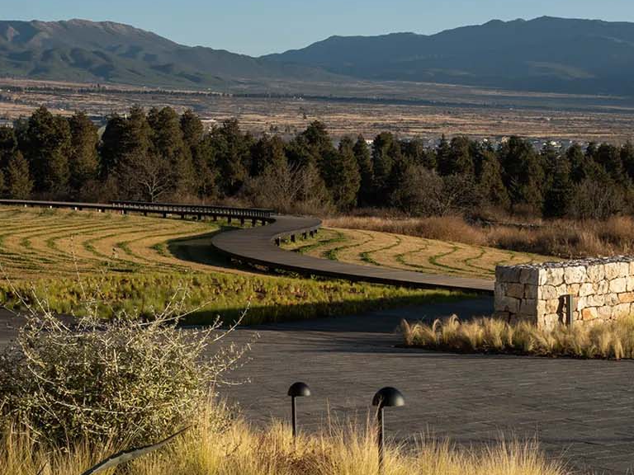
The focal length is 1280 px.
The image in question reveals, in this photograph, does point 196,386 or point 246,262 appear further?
point 246,262

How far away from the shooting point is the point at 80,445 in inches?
297

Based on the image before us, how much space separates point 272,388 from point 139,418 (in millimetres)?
5083

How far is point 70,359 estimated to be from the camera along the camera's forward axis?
774 centimetres

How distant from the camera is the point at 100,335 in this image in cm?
815

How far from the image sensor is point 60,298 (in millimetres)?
20511

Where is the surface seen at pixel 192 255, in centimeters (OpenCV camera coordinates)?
(-291, 43, 3049)

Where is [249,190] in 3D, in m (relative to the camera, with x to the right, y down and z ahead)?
(-2.71, -1.89, 52.60)

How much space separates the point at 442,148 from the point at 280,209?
1002 centimetres

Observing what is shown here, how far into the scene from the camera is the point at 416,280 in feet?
86.6

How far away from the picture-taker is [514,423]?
10527 mm

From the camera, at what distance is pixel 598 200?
49.1m

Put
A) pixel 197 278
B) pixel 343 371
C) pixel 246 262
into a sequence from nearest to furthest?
pixel 343 371
pixel 197 278
pixel 246 262

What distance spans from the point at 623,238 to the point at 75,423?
33.6 metres

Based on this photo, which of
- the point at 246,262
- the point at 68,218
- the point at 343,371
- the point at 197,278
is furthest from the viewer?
the point at 68,218

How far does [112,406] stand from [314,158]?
149ft

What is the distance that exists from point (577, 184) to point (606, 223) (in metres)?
9.06

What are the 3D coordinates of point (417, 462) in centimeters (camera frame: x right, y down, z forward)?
(58, 130, 731)

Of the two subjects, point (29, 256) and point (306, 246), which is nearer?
point (29, 256)

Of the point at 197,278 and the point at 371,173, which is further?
the point at 371,173

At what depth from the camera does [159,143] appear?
5253 cm

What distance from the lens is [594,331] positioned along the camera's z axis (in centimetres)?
1670

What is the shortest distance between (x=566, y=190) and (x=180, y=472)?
45.9 metres
